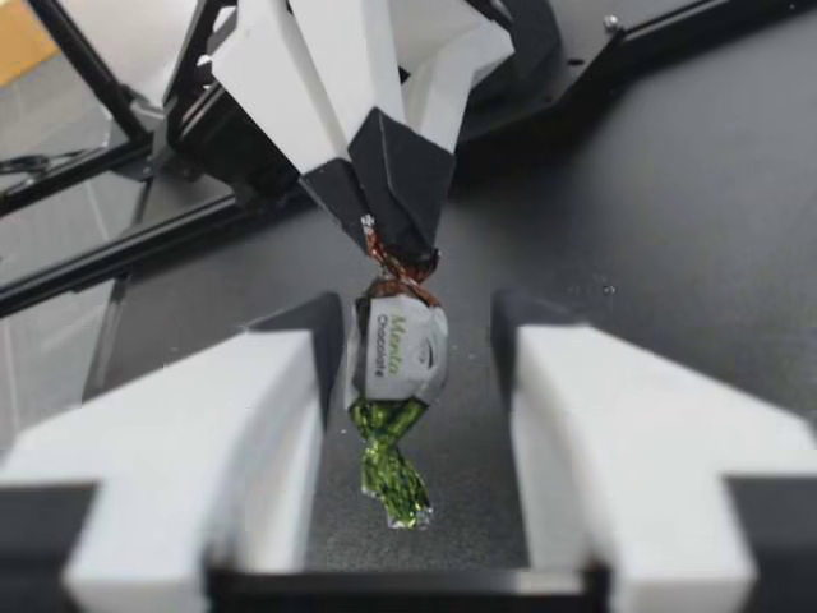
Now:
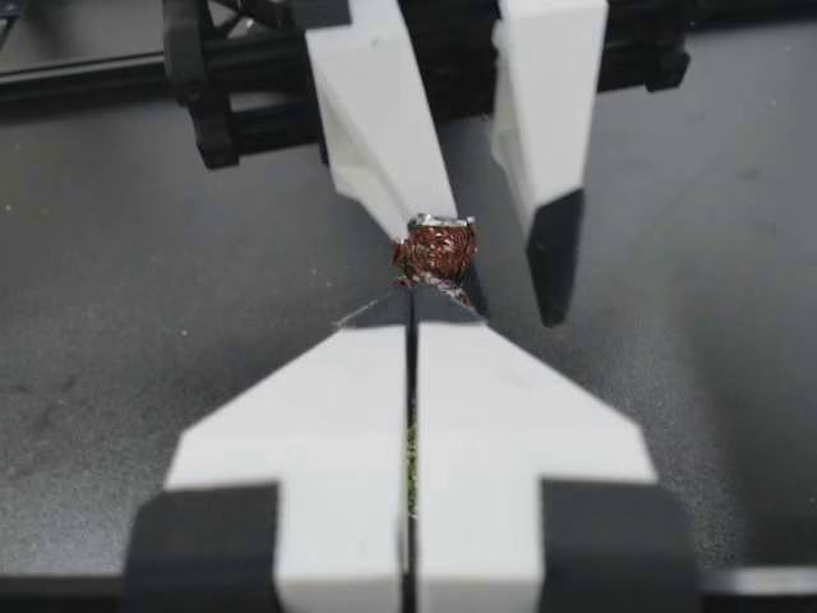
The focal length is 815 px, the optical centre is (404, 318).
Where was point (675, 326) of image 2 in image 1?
out of view
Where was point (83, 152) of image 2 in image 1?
[227, 282]
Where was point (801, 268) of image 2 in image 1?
out of view
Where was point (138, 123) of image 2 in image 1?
[271, 244]
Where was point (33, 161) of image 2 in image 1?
[187, 300]
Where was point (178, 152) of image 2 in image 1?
[309, 262]
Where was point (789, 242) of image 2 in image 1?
out of view
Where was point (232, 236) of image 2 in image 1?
hidden
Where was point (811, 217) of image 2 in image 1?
out of view
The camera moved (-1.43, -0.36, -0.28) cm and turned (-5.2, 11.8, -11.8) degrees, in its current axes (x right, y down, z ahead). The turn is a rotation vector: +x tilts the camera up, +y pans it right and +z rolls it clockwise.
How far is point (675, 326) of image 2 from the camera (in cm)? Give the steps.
In image 1: out of view, so can't triangulate
Depth ≈ 40.0 cm
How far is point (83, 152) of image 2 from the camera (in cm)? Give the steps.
In image 1: (227, 282)
Lens distortion: small
Without the rotation = (227, 282) rotated by (5.2, -11.8, 11.8) degrees = (59, 146)
Shift in x = 59 - 83 = -24 px
Pixels from centre = 59 - 404 = -345 px
Depth = (focal length * move right - pixels from centre * move ahead) / shift = (815 * (-1.43) - (-345) * (-0.28)) / (-24) = (-1165.45 - 96.6) / (-24) = -1262.05 / (-24) = 52.6 cm
